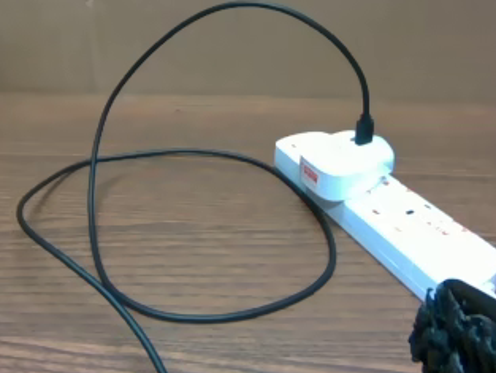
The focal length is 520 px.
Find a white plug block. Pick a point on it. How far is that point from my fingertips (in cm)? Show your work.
Where the fingertips would meet: pixel (181, 304), depth ≈ 9.5 cm
White plug block: pixel (417, 242), depth ≈ 34.2 cm
Forward = object depth - fingertip depth = 34.2 - 9.5 = 24.7 cm
Right of the fingertips ≈ 15.7 cm
Down from the fingertips ≈ 5.0 cm
Distance = √(forward² + right² + down²) = √(24.7² + 15.7² + 5.0²) = 29.7 cm
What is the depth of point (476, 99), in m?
0.603
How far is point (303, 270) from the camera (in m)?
0.357
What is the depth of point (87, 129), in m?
0.559
